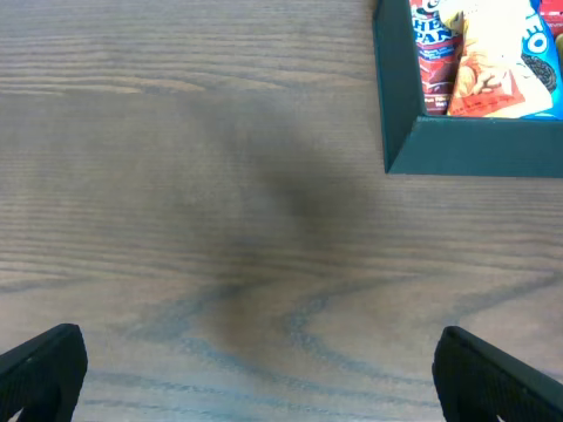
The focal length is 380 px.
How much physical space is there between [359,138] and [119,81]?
0.24 meters

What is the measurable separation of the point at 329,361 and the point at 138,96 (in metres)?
0.28

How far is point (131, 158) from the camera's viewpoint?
0.33 meters

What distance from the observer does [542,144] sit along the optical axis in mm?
275

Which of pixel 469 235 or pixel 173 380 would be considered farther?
pixel 469 235

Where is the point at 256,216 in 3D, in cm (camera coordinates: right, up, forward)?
(-2.1, -0.4, 30.8)

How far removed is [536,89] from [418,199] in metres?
0.11

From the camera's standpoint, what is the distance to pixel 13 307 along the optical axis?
0.906ft

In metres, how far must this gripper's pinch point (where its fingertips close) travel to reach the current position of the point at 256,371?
0.19

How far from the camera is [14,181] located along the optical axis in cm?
31.7

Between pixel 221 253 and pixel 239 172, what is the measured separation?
0.07 metres

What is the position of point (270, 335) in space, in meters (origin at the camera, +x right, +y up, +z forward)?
(-0.008, -0.090, 0.273)

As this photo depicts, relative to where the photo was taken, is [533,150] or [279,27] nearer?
[533,150]

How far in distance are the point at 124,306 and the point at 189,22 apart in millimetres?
291

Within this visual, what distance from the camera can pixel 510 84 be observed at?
0.845ft

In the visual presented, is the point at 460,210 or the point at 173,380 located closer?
the point at 173,380

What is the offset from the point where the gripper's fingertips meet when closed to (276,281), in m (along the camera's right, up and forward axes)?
(0.003, -0.020, 0.193)

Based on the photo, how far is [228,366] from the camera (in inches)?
10.40

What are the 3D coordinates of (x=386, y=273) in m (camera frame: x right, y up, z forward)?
(0.078, -0.047, 0.291)

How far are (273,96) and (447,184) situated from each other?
0.17 m

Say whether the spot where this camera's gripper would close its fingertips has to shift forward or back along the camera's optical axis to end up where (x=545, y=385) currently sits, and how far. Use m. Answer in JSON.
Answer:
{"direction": "back", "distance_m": 0.027}

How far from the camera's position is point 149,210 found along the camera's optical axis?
30.8 centimetres

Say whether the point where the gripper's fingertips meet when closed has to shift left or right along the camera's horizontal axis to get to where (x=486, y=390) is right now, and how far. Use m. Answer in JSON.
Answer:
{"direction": "right", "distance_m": 0.047}

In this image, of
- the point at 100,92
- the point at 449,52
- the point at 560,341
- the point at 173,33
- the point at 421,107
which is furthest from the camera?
the point at 173,33

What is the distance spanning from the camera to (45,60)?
371 millimetres

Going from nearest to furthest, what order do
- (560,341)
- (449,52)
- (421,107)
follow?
(421,107), (560,341), (449,52)

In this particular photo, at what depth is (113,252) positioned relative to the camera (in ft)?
0.96
